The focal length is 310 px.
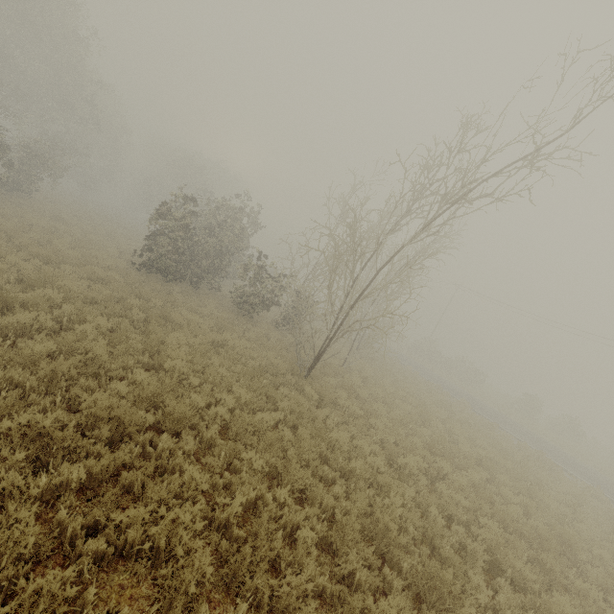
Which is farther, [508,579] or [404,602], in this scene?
[508,579]

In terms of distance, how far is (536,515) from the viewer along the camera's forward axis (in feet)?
30.7

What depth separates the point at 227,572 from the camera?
380 cm

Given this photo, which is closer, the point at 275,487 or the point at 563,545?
the point at 275,487

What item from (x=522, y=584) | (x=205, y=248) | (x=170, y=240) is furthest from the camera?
(x=205, y=248)

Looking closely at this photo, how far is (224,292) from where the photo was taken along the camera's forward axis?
865 inches

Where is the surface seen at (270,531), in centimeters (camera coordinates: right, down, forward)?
(-56, 340, 466)

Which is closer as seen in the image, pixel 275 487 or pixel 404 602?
pixel 404 602

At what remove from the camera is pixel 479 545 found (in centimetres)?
639

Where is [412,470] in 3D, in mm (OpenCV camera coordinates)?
(2895, 4508, 8461)

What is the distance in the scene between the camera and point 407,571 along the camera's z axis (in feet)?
17.2

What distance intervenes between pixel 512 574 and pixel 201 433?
7.04 meters

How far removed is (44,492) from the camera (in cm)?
388

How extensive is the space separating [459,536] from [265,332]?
38.0ft

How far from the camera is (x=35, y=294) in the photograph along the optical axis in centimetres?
825

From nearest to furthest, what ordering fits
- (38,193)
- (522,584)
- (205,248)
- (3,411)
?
(3,411) < (522,584) < (205,248) < (38,193)

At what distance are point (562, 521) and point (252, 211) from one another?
23.9 metres

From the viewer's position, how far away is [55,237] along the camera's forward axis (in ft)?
46.9

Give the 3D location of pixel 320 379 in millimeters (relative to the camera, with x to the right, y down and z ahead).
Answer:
(600, 3122, 13234)

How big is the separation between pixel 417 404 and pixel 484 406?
14.4 m

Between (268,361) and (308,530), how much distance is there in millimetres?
7383

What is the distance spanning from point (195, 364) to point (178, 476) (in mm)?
4386

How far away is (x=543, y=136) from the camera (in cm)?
954
